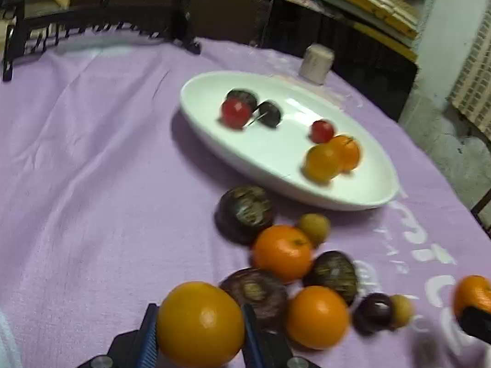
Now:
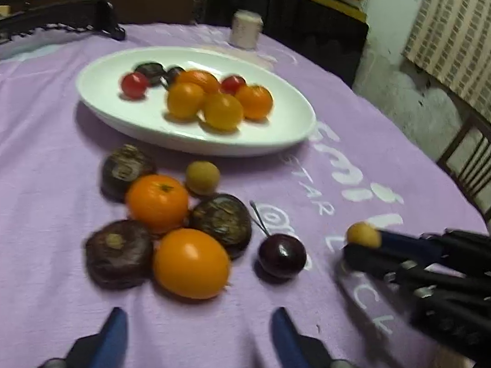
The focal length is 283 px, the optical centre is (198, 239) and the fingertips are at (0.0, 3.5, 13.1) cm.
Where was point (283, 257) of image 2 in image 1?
[379, 314]
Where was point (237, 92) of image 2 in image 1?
[329, 139]
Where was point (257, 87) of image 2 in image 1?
[349, 139]
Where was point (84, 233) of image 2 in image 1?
[207, 273]
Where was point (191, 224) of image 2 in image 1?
[313, 278]
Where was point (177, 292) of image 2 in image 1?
[303, 343]
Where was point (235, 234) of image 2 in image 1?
[349, 292]
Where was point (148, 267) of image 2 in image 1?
[283, 319]
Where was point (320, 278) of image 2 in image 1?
[397, 332]
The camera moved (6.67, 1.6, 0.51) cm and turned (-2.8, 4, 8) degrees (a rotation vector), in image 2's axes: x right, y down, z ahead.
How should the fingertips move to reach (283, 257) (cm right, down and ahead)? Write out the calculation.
Same point in image 1: (379, 314)
Lens distortion: too large to triangulate
Depth ~ 15.7 cm
Right of the camera ~ 4.9 cm
Down from the camera ~ 1.1 cm
From the fingertips = (right, down, depth) - fingertips = (4.9, 1.1, 15.7) - (0.0, 3.5, 13.1) = (4.9, -2.4, 2.6) cm
Between the fingers? no
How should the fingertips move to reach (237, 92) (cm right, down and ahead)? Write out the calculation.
Same point in image 1: (329, 139)
Lens distortion: too large to triangulate
Depth ~ 26.8 cm
Right of the camera ~ 4.0 cm
Down from the camera ~ -15.6 cm
From the fingertips = (right, down, depth) - fingertips = (4.0, -15.6, 26.8) - (0.0, 3.5, 13.1) = (4.0, -19.1, 13.7) cm
Between the fingers? no
